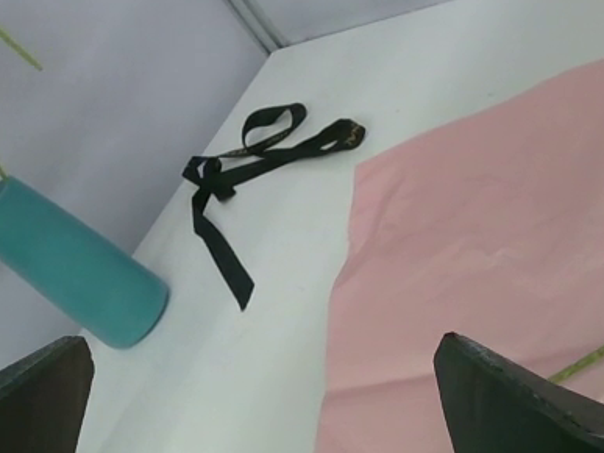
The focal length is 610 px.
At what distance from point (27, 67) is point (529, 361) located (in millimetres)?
688

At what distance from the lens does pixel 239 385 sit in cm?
53.3

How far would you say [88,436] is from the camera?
24.36 inches

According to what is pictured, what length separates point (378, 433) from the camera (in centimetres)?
41.5

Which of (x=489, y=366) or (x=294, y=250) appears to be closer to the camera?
(x=489, y=366)

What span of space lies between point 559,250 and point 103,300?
0.45m

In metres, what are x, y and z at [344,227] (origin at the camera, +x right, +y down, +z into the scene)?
(0.040, 0.002, 0.592)

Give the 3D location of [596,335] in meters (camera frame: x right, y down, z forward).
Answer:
(0.178, 0.066, 0.374)

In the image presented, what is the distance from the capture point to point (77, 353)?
0.14 metres

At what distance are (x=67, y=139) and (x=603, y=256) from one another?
662 mm

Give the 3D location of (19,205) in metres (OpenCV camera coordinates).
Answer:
(-0.276, -0.021, 0.584)

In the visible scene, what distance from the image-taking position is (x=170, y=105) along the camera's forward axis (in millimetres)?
905

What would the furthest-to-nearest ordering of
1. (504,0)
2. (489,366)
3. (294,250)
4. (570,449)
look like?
1. (504,0)
2. (294,250)
3. (489,366)
4. (570,449)

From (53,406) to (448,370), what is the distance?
0.09 meters

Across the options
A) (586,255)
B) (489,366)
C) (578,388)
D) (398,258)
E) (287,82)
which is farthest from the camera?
(287,82)

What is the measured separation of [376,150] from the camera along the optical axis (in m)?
0.64

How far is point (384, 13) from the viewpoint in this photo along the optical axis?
0.85 metres

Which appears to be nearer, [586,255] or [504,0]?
[586,255]

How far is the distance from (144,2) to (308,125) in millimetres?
320

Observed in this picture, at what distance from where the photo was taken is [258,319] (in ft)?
1.90

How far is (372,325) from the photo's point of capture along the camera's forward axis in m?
0.48

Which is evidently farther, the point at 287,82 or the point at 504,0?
the point at 287,82

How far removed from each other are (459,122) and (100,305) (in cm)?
40.6
